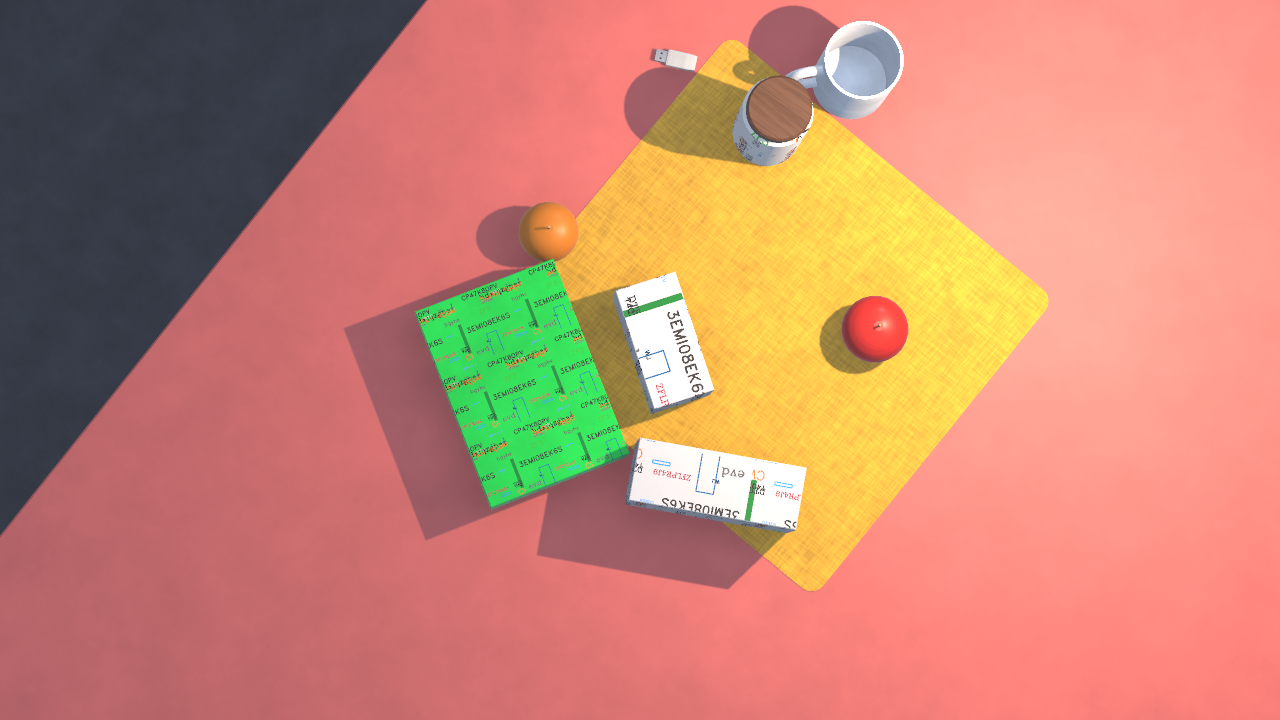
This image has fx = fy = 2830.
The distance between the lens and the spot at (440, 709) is 2.8 m.
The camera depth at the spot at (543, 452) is 2.8 m.
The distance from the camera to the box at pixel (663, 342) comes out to 2.8 m.
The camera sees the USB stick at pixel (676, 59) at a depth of 2.9 m.
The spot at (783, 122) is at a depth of 2.8 m.
